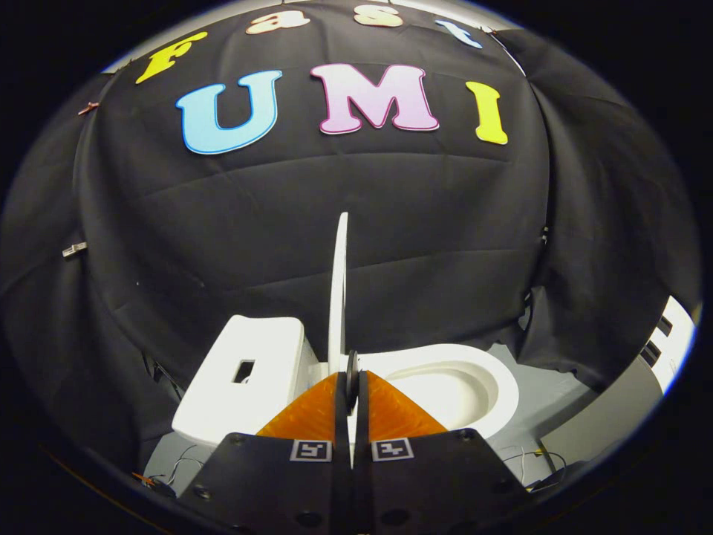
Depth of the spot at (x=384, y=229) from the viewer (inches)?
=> 28.7 in
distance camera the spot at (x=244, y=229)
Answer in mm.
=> 631 mm
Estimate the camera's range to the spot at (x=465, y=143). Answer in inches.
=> 25.8 in
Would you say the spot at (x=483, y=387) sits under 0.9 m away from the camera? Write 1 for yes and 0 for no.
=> 1
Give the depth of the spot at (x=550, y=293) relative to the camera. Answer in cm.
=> 87.7 cm
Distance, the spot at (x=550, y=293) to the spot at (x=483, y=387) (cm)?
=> 73.6 cm
